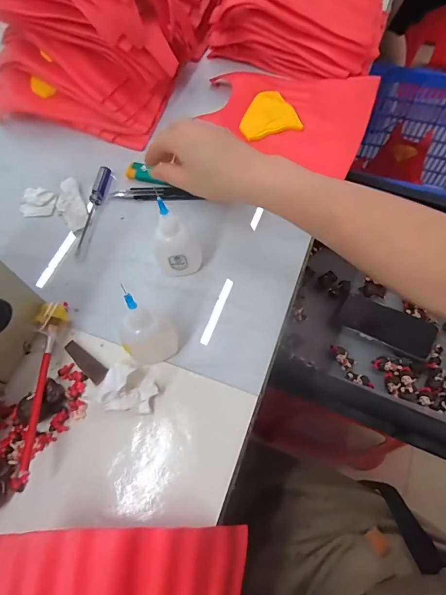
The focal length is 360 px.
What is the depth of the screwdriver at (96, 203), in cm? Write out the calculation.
Edge pixels: (107, 167), (77, 256)
Physical size parallel to the image plane ≈ 10.7 cm
Size in pixels = √((107 − 77)² + (256 − 167)²) = 94 px
Distance = focal length × physical size ÷ size in pixels = 360 × 10.7 ÷ 94 = 41.0 cm
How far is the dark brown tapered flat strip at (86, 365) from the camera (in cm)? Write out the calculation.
Edge pixels: (64, 347), (104, 379)
Physical size parallel to the image plane ≈ 4.7 cm
Size in pixels = √((104 − 64)² + (379 − 347)²) = 51 px
Distance = focal length × physical size ÷ size in pixels = 360 × 4.7 ÷ 51 = 33.2 cm
